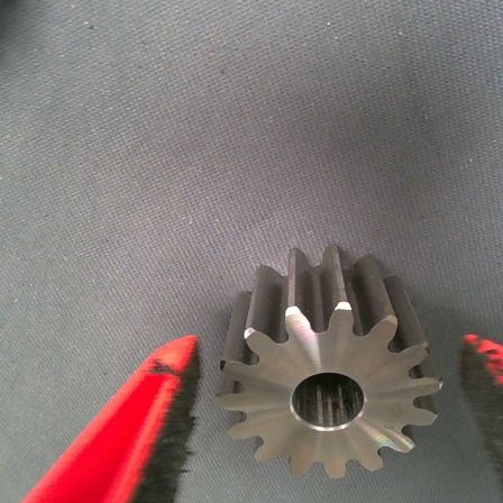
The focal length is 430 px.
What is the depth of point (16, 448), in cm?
14.1
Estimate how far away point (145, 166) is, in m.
0.101
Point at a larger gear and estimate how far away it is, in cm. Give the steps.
Pixel: (326, 391)
Edges: (226, 347), (427, 375)
Size in pixels = √((427 − 226)² + (375 − 347)²) = 203 px
Actual size ≈ 4.1 cm
Distance = focal length × actual size ÷ size in pixels = 430 × 4.1 ÷ 203 = 8.7 cm
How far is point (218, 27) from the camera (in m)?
0.090
